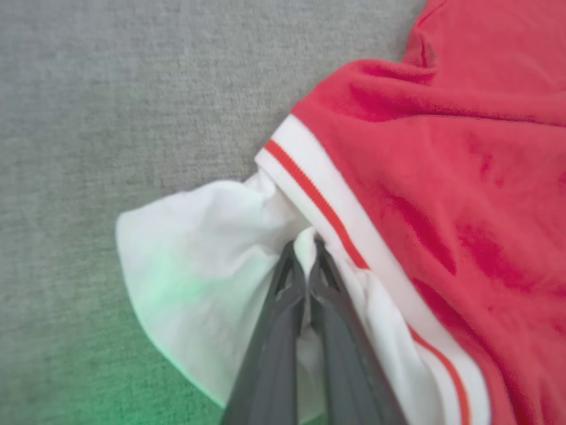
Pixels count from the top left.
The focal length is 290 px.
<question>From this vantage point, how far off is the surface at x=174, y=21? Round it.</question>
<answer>~0.11 m</answer>
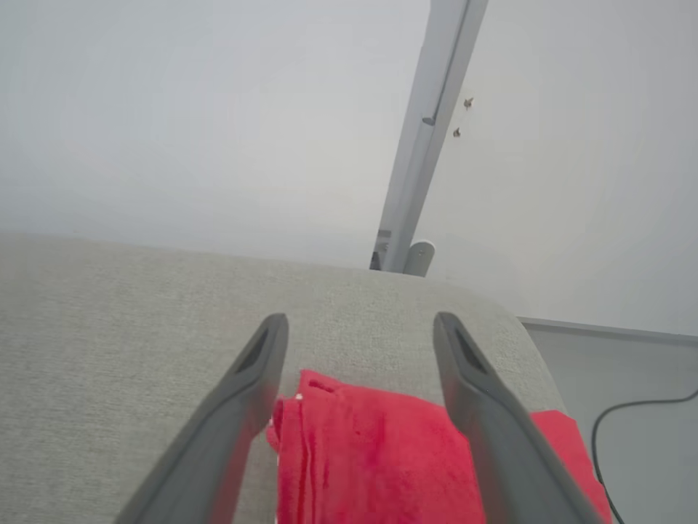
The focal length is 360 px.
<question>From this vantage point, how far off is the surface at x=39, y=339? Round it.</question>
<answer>~0.27 m</answer>
